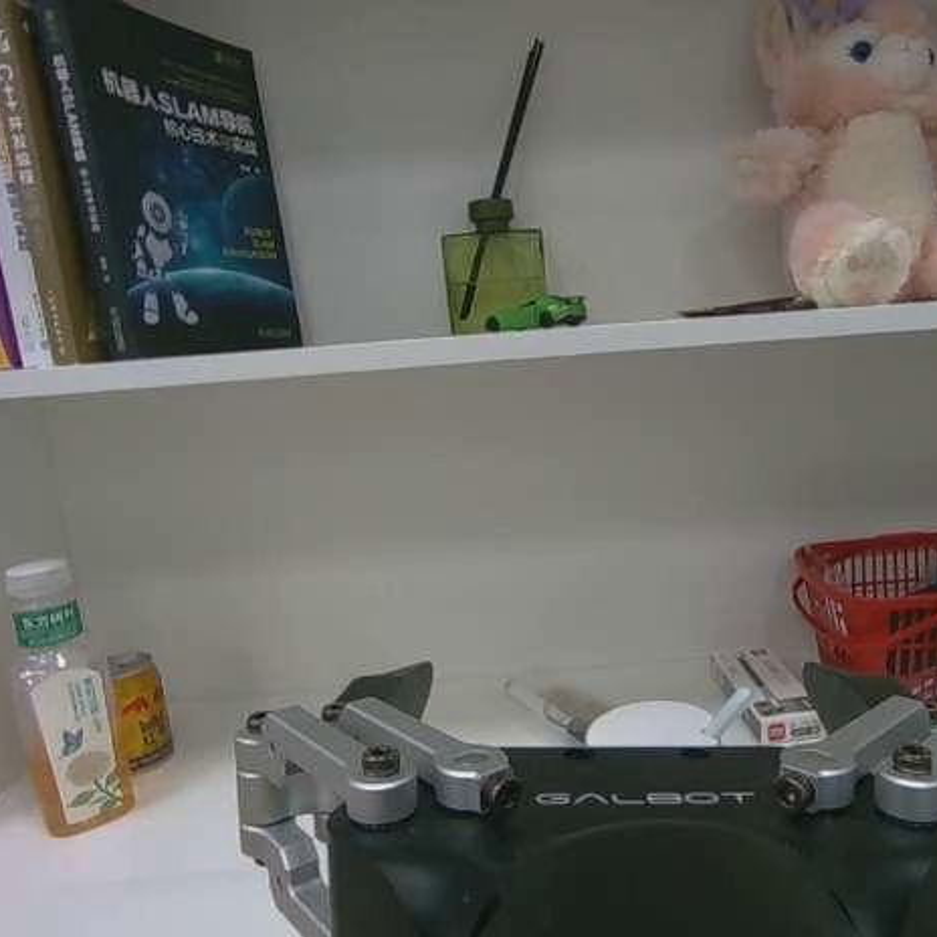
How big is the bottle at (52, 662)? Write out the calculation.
True span ~ 20.3 cm
Edges: (28, 563), (93, 826)
Span in pixels = sqrt((93 - 28)**2 + (826 - 563)**2) = 271 px
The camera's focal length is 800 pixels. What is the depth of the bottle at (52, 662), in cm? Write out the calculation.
Distance from the camera = focal length * true span / span in pixels = 800 * 20.3 / 271 = 59.9 cm
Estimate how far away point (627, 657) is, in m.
0.819
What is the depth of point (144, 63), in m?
0.580
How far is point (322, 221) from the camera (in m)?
0.719
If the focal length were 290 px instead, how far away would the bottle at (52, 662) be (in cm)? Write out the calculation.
Distance from the camera = focal length * true span / span in pixels = 290 * 20.3 / 271 = 21.7 cm
